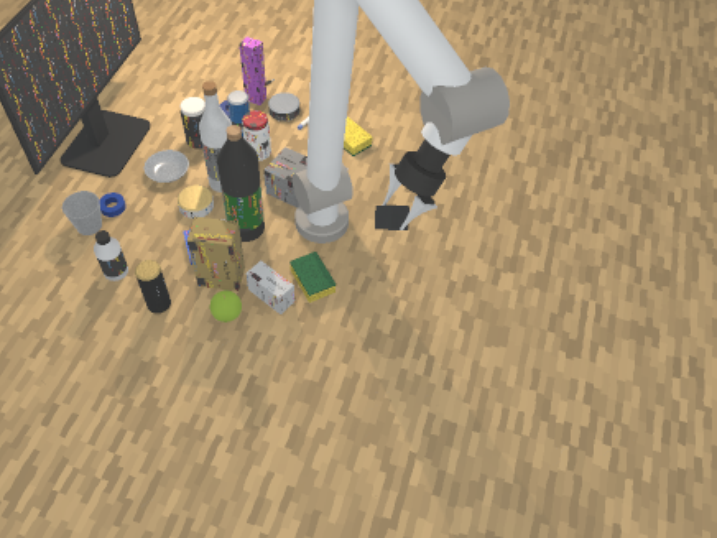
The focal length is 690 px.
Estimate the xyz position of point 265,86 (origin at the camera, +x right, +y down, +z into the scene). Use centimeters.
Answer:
(-25.6, -50.2, 187.8)

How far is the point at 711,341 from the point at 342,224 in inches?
32.74

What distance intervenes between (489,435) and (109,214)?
1.005m

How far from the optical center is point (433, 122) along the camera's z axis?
3.661 ft

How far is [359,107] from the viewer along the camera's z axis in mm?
1903

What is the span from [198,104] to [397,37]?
0.794 meters

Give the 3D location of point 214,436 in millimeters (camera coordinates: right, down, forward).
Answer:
(-280, 326, 1323)

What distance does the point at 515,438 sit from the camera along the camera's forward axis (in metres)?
1.356

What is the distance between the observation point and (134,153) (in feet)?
5.780

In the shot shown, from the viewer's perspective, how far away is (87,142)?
1.765 m

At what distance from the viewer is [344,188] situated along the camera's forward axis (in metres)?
1.519

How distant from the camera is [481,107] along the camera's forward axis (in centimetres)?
107.6

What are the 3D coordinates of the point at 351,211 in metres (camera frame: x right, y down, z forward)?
(-0.019, -0.140, 1.679)

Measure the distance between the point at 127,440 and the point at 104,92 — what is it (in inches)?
41.37

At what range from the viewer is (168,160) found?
68.64 inches

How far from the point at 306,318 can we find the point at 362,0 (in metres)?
0.693

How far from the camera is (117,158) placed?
1735 millimetres
